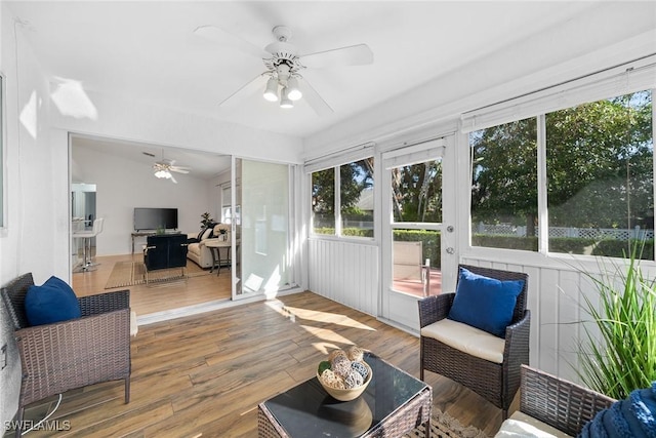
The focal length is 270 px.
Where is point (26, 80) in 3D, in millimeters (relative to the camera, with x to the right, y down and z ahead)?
(-2190, -1004, 1927)

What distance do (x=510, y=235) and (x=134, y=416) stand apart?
294 cm

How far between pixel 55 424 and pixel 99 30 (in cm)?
259

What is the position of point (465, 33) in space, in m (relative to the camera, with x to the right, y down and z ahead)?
(1.00, -1.34, 1.92)

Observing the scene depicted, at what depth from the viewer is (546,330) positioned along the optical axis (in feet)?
6.25

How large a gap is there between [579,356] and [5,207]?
12.1ft

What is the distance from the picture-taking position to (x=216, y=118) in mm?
3574

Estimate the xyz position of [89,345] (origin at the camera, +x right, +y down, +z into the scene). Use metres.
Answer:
(-1.50, 0.79, 1.67)

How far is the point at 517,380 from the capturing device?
163 cm

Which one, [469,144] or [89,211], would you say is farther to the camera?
[89,211]

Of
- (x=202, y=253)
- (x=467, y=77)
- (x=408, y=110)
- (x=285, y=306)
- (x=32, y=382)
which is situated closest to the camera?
(x=32, y=382)

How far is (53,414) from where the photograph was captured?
1.67 m

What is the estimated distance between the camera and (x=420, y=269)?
2.84m

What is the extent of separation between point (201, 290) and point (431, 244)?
3.61 metres

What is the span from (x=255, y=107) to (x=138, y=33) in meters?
1.39

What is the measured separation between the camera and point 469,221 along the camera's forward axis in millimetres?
2379

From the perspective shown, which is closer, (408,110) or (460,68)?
(460,68)

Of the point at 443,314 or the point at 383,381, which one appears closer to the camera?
the point at 383,381

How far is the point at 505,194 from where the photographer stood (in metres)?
2.18

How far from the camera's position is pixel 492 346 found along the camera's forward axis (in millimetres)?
1588

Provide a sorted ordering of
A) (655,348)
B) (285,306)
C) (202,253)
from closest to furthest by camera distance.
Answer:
1. (655,348)
2. (285,306)
3. (202,253)

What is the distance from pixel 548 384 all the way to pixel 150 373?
259 cm

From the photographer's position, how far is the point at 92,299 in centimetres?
213
